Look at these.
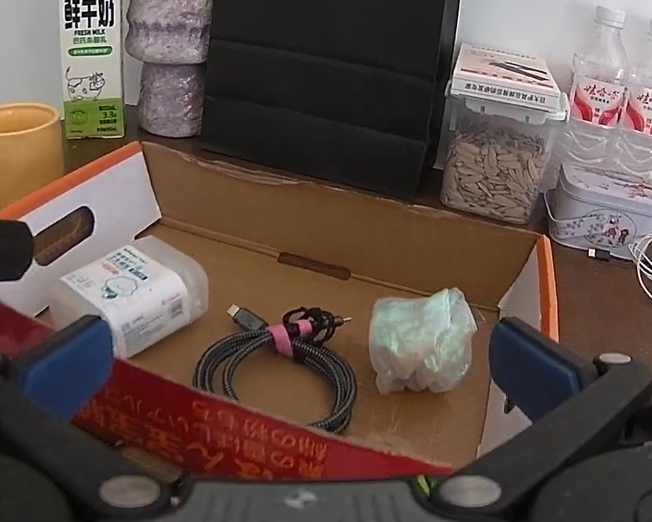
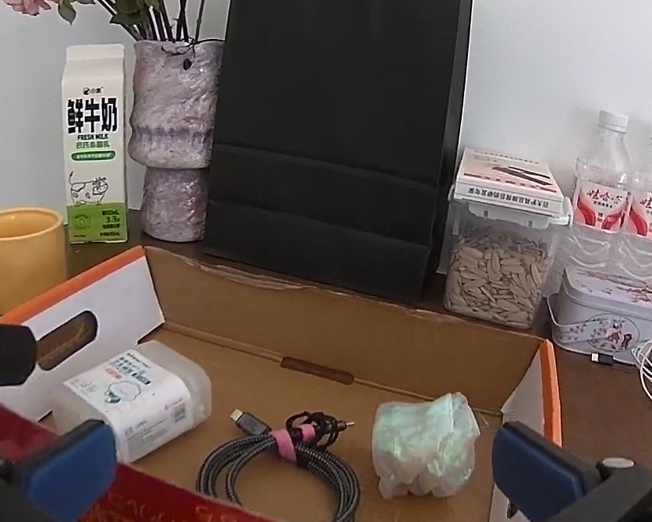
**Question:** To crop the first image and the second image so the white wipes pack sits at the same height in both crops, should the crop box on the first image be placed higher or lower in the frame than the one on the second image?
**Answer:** higher

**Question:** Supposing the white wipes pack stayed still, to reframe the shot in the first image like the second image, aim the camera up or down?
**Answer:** up

